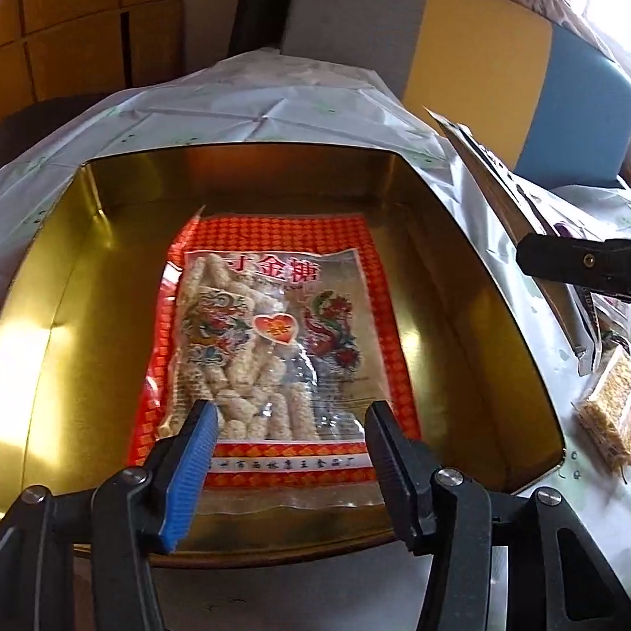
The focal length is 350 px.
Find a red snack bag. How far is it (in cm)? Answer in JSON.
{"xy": [275, 315], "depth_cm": 20.2}
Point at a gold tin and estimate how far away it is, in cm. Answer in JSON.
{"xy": [45, 349], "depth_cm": 18.8}
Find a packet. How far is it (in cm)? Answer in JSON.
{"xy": [510, 189], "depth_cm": 14.8}
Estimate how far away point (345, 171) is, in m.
0.288
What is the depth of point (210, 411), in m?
0.113
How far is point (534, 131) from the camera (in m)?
0.722
